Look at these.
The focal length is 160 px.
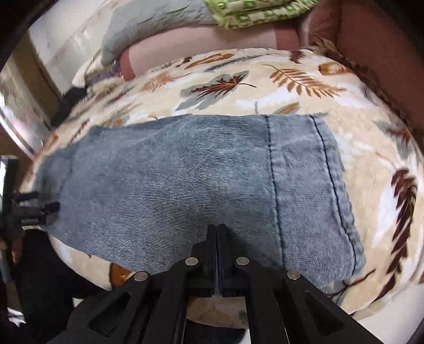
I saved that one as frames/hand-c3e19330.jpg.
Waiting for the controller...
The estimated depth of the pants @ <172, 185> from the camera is 148 millimetres.
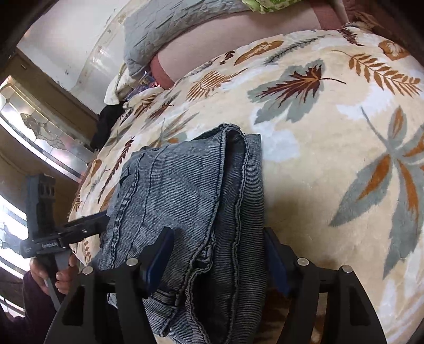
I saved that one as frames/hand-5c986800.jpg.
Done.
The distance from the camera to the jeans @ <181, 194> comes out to 131 millimetres.
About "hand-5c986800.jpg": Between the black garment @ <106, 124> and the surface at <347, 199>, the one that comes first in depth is the surface at <347, 199>.
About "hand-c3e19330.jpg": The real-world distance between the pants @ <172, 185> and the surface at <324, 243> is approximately 135 millimetres.
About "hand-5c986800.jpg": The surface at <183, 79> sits 489 millimetres from the camera.
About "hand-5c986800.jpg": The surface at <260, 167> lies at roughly 143 millimetres from the camera.
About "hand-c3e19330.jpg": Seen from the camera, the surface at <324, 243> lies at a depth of 88 millimetres.
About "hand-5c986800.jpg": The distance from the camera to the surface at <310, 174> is 119 millimetres.
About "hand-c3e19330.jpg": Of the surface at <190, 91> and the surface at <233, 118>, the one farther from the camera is the surface at <190, 91>.
